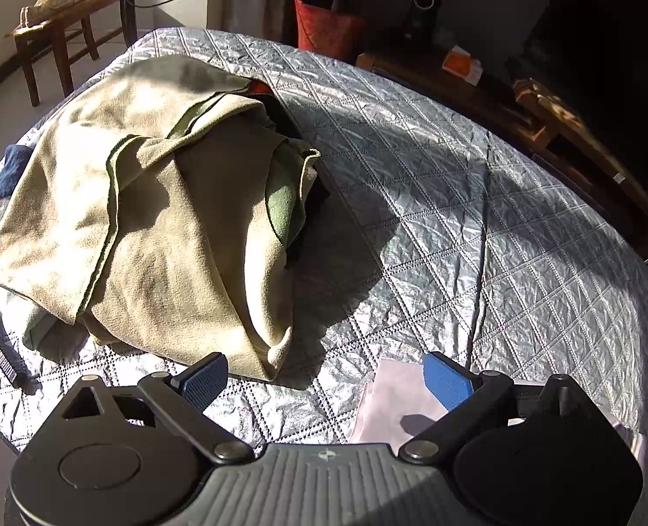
Prompt: what is distance between pixel (503, 329) and pixel (363, 331)
[A] 6.9cm
[B] 4.5cm
[C] 15.7cm
[D] 10.4cm
Response: C

Prompt: what is distance between pixel (550, 155) and pixel (492, 80)
[A] 22.1cm
[B] 14.5cm
[C] 33.6cm
[D] 9.6cm
Response: C

Prompt: what is distance between pixel (177, 400) and pixel (204, 219)
[A] 35.0cm
[B] 7.8cm
[C] 16.5cm
Response: C

Prompt: What's the depth of pixel (363, 331) in this frame?
[A] 9.6cm
[B] 15.8cm
[C] 26.2cm
[D] 43.5cm
Response: C

